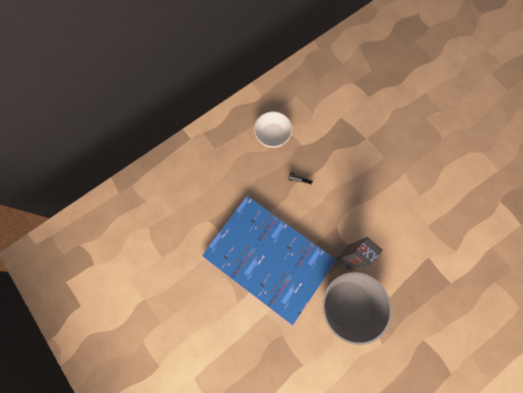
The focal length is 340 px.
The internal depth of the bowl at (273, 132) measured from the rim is 2 centimeters.
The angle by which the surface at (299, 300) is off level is 0°.
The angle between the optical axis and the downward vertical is 14°.
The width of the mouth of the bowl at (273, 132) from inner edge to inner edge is 8 centimeters.
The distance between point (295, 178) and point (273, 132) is 12 centimeters.
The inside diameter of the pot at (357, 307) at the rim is 11 centimeters.
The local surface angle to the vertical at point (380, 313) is 12°.
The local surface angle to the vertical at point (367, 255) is 90°.
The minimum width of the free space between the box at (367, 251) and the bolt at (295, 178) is 14 centimeters.
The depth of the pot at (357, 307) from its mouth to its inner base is 6 centimeters.
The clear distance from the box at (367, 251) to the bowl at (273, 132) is 24 centimeters.
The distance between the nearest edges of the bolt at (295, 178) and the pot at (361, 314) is 19 centimeters.
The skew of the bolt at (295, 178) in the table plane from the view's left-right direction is 18°.
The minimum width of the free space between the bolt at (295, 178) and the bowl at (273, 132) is 6 centimeters.
